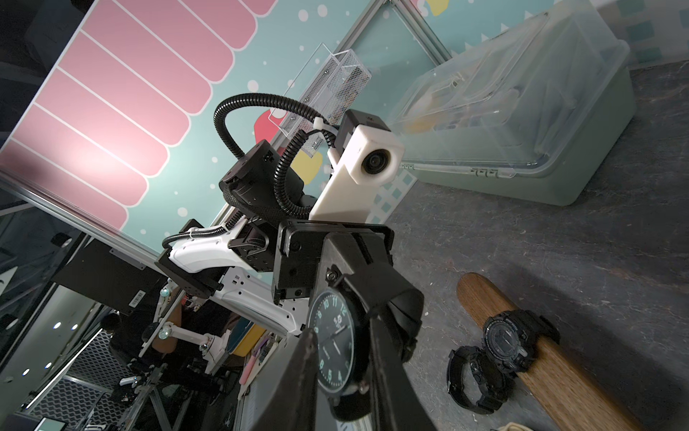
Query: how far left-right is the black watch at x=513, y=329 relative to the hand
1. right: 19 cm
2. left: 19 cm
Result: 1
Query: How far is the black watch at x=513, y=329 from where the picture was taken?
1. 13 cm
2. 26 cm
Result: 2
Query: The distance from the gripper fingertips to the wooden stand at x=582, y=409 is what?
1. 26 cm
2. 16 cm
3. 42 cm
Result: 1
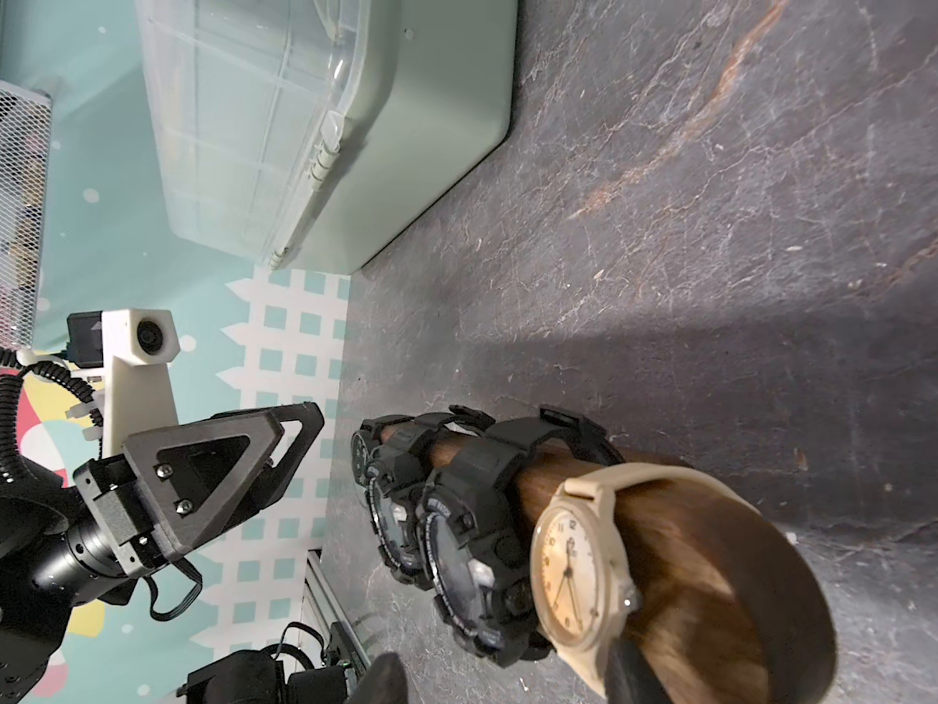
Query: how far left-right is the wooden stand at x=731, y=629 relative to the hand
1. left: 4 cm
2. right: 4 cm
Result: 2
Query: How far is the black watch at x=397, y=464 from where the picture was taken?
1. 51 cm
2. 11 cm
3. 19 cm
4. 31 cm
Result: 3
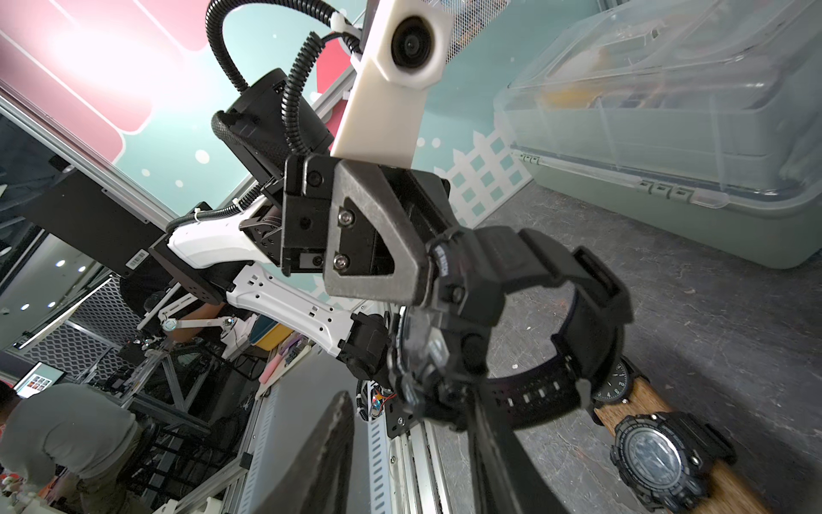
Query: how far left-right is the wooden stand at x=732, y=498 relative to the hand
1. right: 20 cm
2. left: 20 cm
Result: 1
Query: How far is the wooden stand at x=732, y=498 from where the picture was taken?
1. 28 cm
2. 18 cm
Result: 2
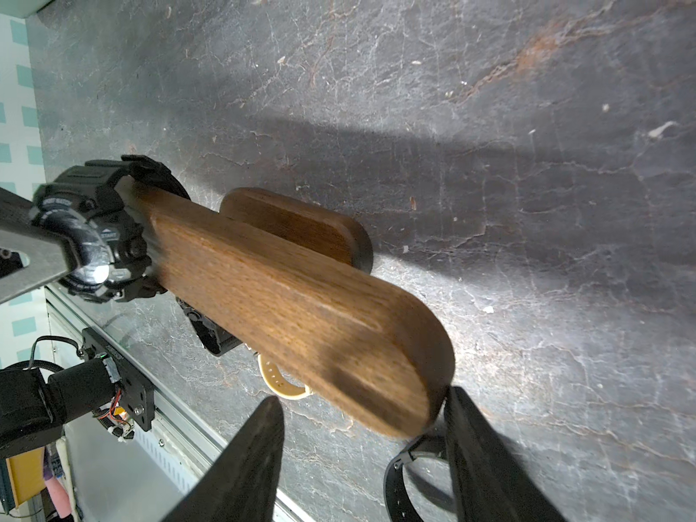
Query: how far left-right is the black watch at x=78, y=205 relative to the hand
1. left: 13 cm
2. right: 13 cm
Result: 1
Query: How far is the black watch at x=78, y=205 from where the picture was taken?
1. 22 cm
2. 13 cm
Result: 2
